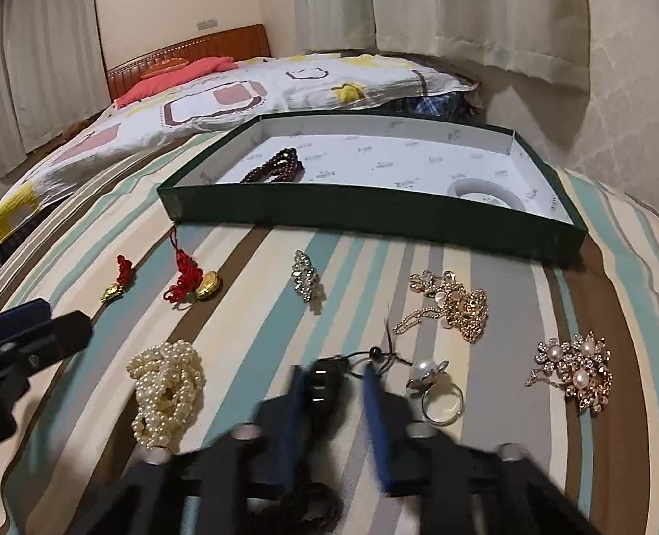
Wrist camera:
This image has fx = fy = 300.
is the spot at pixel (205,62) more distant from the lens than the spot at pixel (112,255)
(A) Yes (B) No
(A) Yes
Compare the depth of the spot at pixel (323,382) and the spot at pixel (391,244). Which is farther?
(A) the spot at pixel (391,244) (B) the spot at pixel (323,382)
(A) the spot at pixel (391,244)
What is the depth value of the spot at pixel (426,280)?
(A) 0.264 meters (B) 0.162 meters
(B) 0.162 meters
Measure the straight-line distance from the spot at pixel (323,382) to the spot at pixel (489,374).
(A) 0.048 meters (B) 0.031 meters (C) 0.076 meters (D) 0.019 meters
(C) 0.076 meters
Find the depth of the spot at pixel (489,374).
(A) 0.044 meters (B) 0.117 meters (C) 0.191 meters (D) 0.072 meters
(B) 0.117 meters
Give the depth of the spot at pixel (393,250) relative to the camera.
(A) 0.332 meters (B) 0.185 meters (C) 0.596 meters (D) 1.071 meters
(B) 0.185 meters
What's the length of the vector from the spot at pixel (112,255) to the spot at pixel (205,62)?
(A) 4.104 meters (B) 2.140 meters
(B) 2.140 meters
